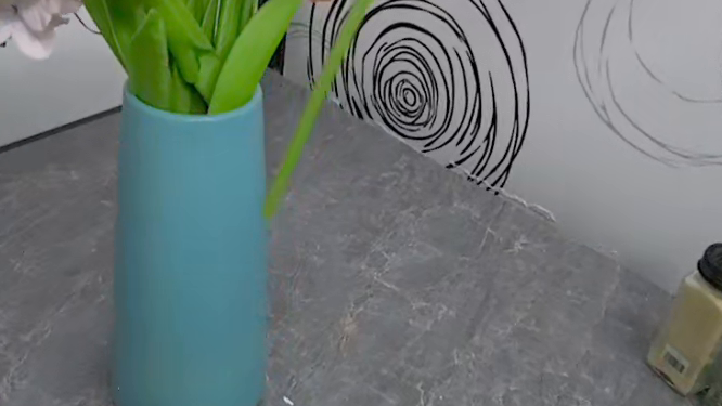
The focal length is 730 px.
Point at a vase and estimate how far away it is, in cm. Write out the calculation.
Position in the image: (194, 233)
Endpoints: (114, 268), (267, 268)
Size in pixels = 267 - 114 = 153 px
Physical size ≈ 8.5 cm
Distance from the camera = focal length × physical size / size in pixels = 730 × 8.5 / 153 = 40.6 cm
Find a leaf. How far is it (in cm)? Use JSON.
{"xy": [259, 39], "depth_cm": 36.4}
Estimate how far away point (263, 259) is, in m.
0.431
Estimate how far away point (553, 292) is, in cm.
63.2
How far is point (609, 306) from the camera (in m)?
0.628
